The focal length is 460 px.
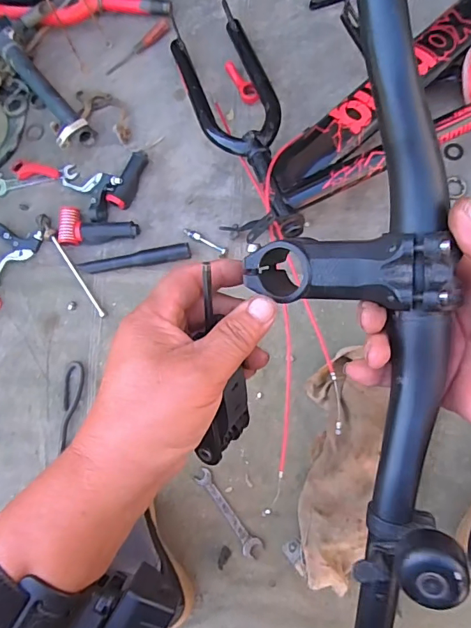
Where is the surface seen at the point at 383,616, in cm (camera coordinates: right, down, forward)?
(8.6, 17.6, 26.5)

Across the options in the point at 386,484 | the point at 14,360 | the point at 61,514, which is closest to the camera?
the point at 61,514

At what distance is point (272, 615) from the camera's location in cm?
66.9

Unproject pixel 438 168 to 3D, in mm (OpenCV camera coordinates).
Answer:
(101, -72, 226)

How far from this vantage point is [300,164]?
2.295ft

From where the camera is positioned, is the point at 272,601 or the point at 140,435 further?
the point at 272,601

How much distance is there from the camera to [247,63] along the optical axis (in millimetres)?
758

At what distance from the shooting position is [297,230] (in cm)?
65.9

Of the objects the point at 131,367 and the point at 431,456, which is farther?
the point at 431,456

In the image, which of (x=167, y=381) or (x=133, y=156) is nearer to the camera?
(x=167, y=381)

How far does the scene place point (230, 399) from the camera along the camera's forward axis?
0.28 meters

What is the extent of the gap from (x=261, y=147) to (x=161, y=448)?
1.889 feet

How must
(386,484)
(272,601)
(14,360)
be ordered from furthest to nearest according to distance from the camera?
(14,360) → (272,601) → (386,484)

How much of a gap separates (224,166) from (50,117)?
34.1 cm

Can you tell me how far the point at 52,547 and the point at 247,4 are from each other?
2.945 ft

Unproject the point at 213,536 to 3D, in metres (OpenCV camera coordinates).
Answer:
(-0.033, 0.338, 0.693)

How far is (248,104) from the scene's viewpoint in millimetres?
791

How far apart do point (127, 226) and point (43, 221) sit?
5.82 inches

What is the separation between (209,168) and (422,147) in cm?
59.7

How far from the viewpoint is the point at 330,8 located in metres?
0.79

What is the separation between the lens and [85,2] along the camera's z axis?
779mm

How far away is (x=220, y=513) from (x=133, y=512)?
49.9 cm

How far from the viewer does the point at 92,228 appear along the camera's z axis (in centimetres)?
76.5
